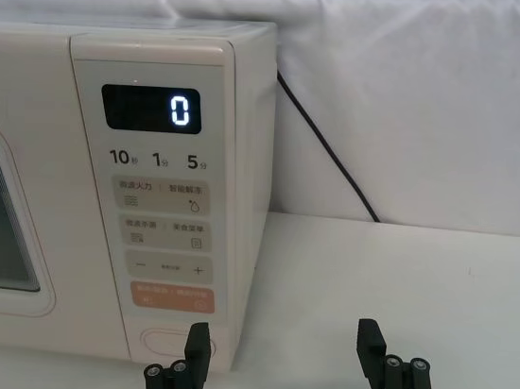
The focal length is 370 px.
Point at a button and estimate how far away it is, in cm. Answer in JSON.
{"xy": [174, 342], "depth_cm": 27.8}
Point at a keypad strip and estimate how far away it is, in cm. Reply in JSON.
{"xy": [159, 201], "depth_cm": 22.1}
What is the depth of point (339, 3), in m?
0.408
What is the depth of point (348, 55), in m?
0.432
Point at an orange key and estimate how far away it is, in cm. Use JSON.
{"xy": [172, 297], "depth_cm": 25.6}
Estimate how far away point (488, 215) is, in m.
0.507
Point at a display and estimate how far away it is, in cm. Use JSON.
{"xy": [150, 108], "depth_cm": 19.4}
